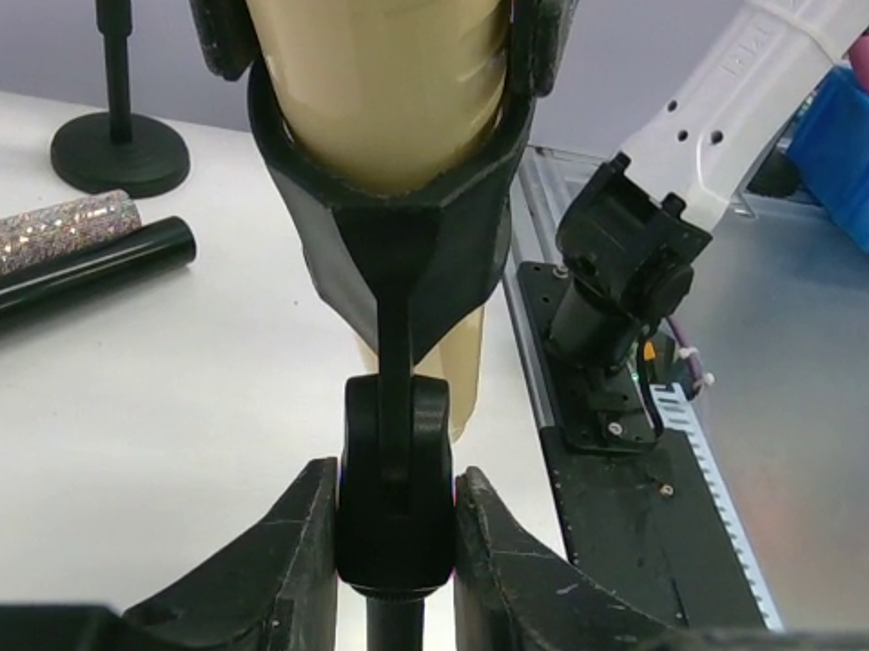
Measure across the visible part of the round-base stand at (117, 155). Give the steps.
Real span ≈ 10.6 cm
Edges: (51, 152), (188, 159)
Apparent span = √((188 - 51)² + (159 - 152)²) = 137 px
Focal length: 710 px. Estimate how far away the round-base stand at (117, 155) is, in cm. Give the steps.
Distance from the camera = focal length × real span / apparent span = 710 × 10.6 / 137 = 54.9 cm
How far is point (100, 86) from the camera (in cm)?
66.4
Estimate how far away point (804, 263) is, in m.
0.724
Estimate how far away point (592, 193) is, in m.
0.451
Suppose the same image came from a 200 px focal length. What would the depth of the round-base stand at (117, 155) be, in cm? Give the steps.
Distance from the camera = focal length × real span / apparent span = 200 × 10.6 / 137 = 15.5 cm
